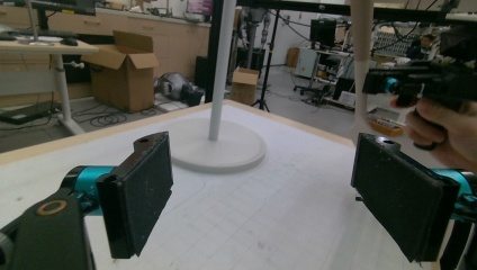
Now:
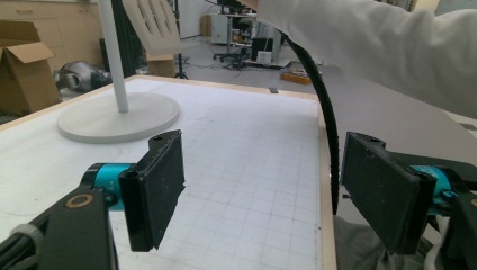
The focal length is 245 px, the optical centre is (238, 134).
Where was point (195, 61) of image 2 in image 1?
[275, 89]
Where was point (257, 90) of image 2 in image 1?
[346, 143]
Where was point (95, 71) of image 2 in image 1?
[186, 83]
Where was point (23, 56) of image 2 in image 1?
[137, 63]
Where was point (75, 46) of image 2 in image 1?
[176, 59]
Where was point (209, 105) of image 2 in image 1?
[296, 150]
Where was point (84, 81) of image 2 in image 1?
[176, 90]
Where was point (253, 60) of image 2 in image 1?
[335, 99]
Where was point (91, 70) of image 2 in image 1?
[183, 82]
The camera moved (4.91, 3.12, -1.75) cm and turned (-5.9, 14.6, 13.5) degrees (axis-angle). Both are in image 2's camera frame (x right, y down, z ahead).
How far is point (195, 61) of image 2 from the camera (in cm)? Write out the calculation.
Same point in image 1: (275, 89)
Lens distortion: small
Corrected for the turn = (275, 89) rotated by (5.9, -14.6, -13.5) degrees = (198, 62)
Disparity in x = 198 - 195 = 3 px, too small to triangulate
Depth ~ 374.0 cm
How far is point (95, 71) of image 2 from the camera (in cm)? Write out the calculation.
Same point in image 1: (186, 83)
Lens distortion: small
Corrected for the turn = (186, 83) rotated by (5.9, -14.6, -13.5) degrees = (98, 73)
Disparity in x = 98 - 95 = 3 px, too small to triangulate
Depth ~ 227.8 cm
